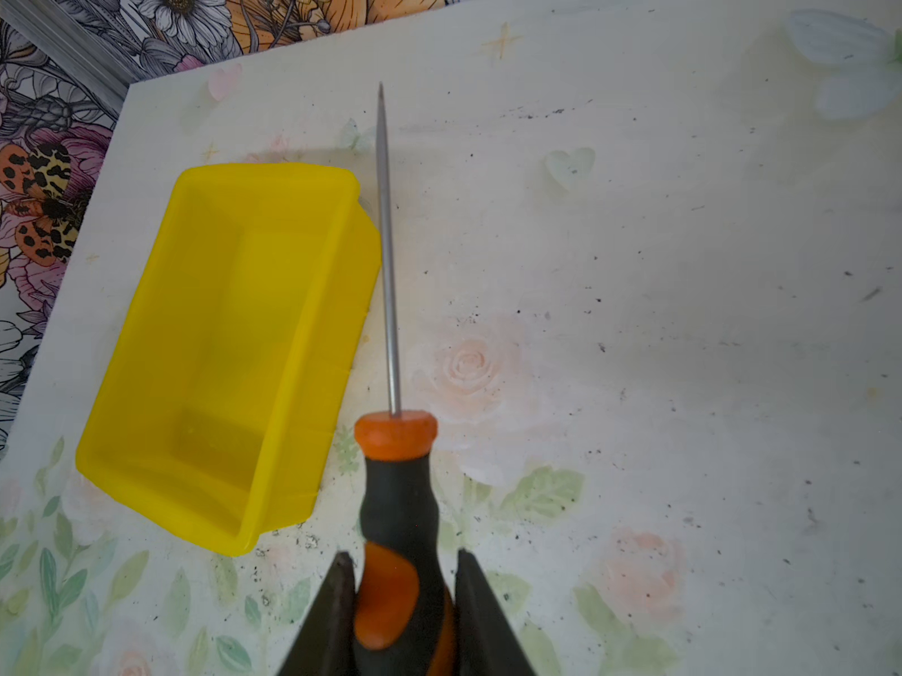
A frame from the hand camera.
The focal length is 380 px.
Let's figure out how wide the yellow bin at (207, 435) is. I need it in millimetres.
It measures about 183 mm.
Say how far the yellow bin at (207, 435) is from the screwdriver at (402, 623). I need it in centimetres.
roughly 31.6 cm
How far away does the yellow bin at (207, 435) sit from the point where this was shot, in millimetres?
Maybe 338 mm.
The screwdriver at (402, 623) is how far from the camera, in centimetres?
Approximately 7.6 cm.
